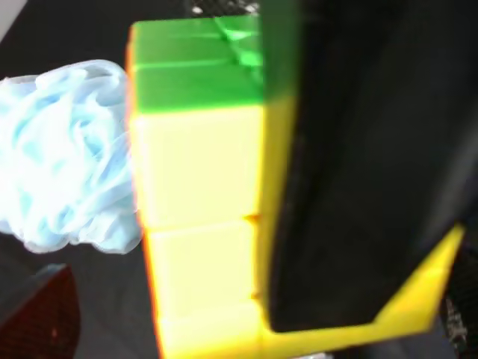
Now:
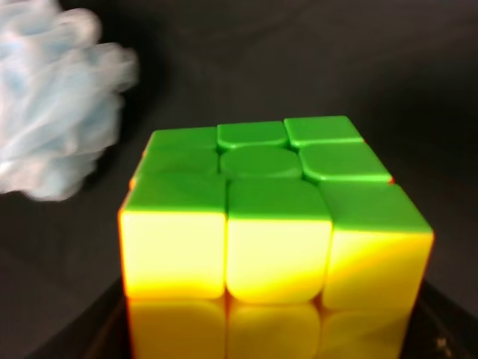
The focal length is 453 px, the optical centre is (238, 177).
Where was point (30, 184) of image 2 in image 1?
[99, 237]
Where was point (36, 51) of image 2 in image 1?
[118, 120]
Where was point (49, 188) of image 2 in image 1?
[114, 242]
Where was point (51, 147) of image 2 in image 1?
[121, 205]
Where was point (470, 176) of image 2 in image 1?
out of view
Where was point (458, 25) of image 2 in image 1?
out of view
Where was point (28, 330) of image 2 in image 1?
out of view
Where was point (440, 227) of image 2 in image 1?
out of view
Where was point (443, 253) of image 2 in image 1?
out of view
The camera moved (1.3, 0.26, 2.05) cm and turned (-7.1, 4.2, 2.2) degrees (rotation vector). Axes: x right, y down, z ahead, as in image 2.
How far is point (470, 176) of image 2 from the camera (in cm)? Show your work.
Match in image 1: out of view, so can't triangulate
Depth ≈ 30.0 cm
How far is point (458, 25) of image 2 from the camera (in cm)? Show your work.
Match in image 1: out of view, so can't triangulate
Depth ≈ 31.0 cm
